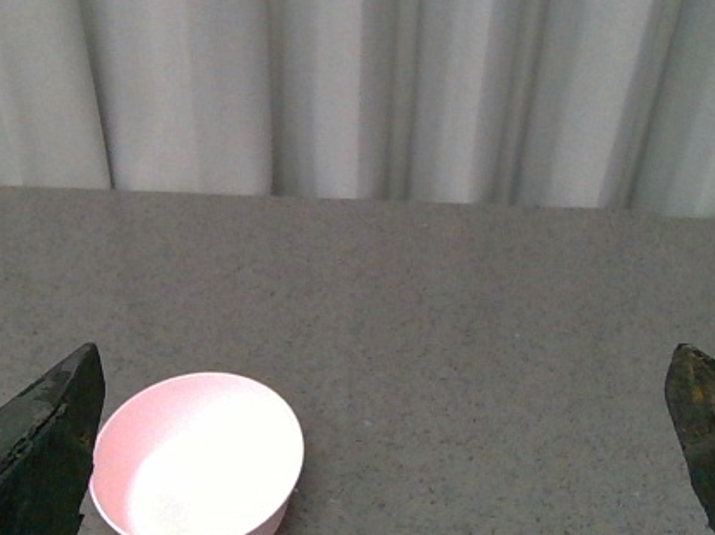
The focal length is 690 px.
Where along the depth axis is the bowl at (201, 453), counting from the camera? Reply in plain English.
Measured from the camera, the bowl at (201, 453) is 44.7 centimetres away.
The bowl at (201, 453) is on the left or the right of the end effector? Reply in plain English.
With the gripper as reference, the bowl at (201, 453) sits to the left.
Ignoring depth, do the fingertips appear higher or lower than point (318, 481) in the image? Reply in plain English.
The fingertips are higher in the image.
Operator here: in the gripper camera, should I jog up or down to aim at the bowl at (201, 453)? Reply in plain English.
Seen from the hand camera, aiming at the bowl at (201, 453) calls for a shift down.
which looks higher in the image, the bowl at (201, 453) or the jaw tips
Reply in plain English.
The jaw tips are higher in the image.
